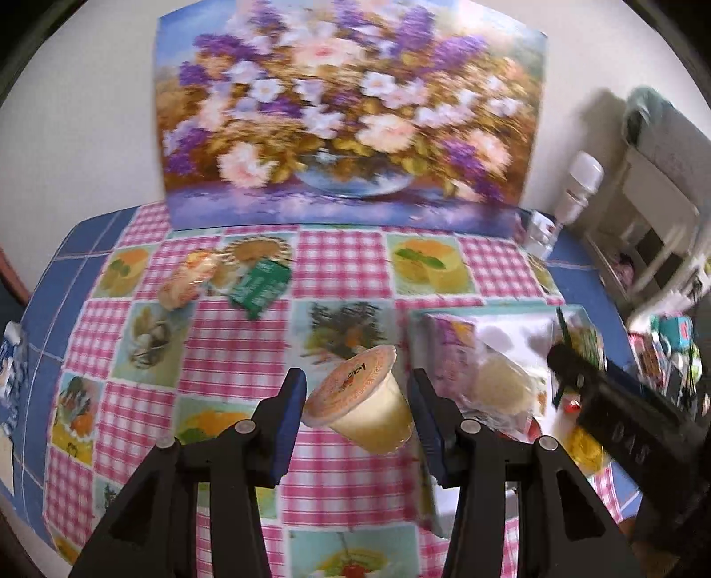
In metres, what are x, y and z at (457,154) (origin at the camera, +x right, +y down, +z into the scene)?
(0.151, -0.220, 0.333)

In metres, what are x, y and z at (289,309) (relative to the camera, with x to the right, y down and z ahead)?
(-0.077, 0.005, 0.313)

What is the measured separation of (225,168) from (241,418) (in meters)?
0.337

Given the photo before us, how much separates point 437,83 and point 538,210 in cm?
40.6

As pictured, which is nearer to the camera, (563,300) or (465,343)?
(465,343)

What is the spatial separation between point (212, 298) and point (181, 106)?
29.6 centimetres

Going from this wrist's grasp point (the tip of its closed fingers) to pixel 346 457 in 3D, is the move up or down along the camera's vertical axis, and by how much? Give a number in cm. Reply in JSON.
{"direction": "down", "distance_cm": 10.5}

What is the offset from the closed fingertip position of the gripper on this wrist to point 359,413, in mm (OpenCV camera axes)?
(2, 5, -35)

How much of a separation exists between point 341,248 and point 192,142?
285 mm

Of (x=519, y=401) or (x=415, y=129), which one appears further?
(x=415, y=129)

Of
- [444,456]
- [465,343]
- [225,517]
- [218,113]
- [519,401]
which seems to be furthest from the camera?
[218,113]

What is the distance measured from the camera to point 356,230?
400mm

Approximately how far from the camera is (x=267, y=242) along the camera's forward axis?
1.230 ft

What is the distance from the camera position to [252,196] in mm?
365

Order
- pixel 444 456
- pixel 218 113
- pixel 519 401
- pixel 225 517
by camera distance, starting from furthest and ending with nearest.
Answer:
1. pixel 218 113
2. pixel 519 401
3. pixel 444 456
4. pixel 225 517

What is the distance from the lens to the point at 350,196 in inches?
14.79

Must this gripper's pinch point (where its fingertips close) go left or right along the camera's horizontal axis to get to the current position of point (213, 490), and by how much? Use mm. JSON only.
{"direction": "left", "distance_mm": 33}

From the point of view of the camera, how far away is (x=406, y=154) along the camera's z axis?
33.6 cm

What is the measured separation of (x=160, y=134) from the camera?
27.7cm

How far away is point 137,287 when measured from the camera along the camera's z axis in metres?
0.316

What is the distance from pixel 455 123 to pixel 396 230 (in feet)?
0.625

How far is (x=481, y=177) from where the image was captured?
35.4 cm

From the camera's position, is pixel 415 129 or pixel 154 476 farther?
pixel 415 129

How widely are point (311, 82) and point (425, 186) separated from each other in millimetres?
222

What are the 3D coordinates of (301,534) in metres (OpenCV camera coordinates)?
(-0.047, 0.204, 0.176)

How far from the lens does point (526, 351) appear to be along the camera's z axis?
0.965 ft

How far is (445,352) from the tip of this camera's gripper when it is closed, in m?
0.151
